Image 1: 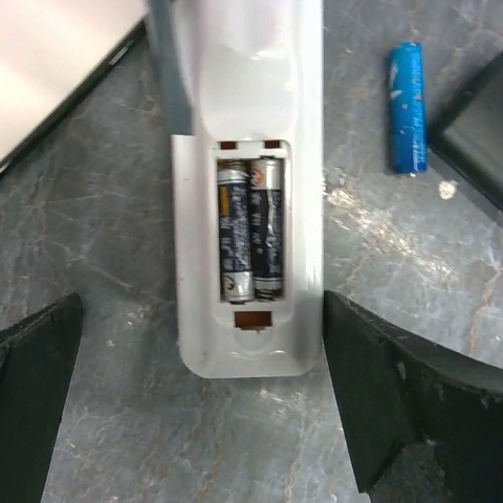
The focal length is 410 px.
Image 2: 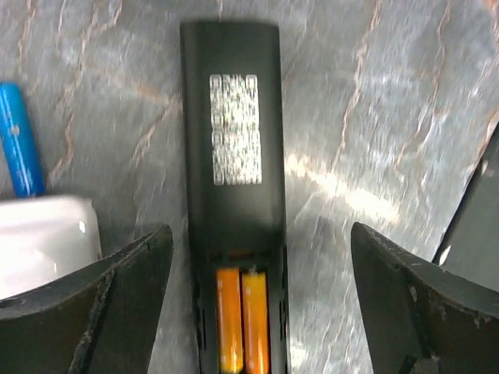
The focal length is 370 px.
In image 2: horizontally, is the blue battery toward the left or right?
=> left
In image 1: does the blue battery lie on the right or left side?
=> right
